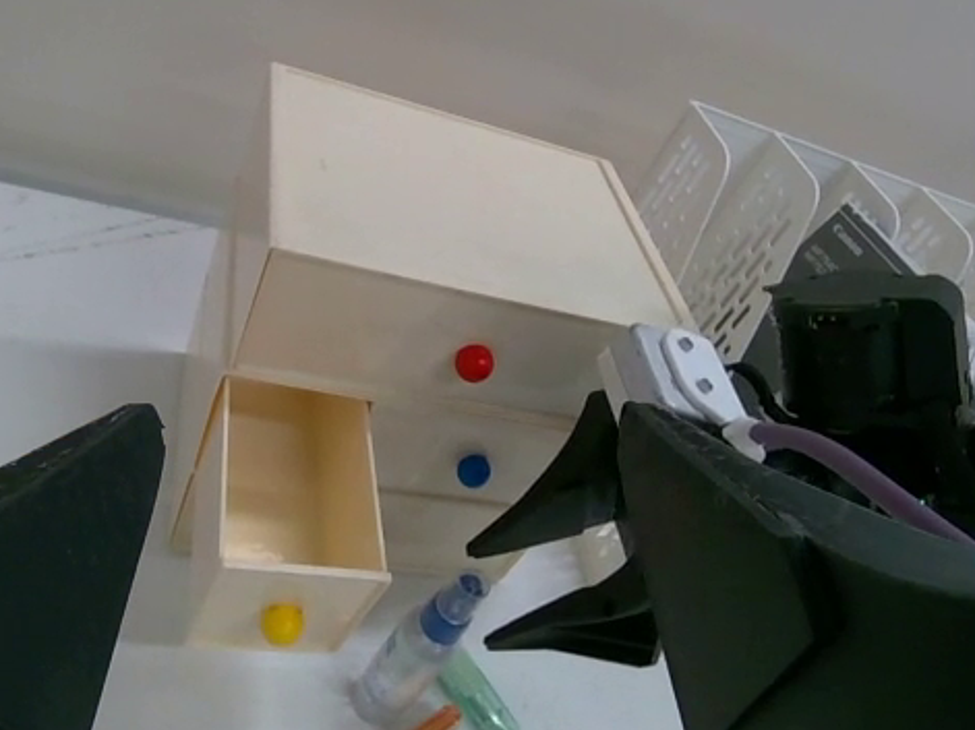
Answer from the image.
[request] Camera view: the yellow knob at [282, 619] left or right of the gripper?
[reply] left
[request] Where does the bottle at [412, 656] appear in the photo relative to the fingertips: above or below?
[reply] below
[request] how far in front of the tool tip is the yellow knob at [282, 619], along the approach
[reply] 4.2 cm
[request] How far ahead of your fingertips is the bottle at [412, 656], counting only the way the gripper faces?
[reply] 4.9 cm
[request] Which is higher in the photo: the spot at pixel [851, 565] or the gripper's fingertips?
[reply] the gripper's fingertips
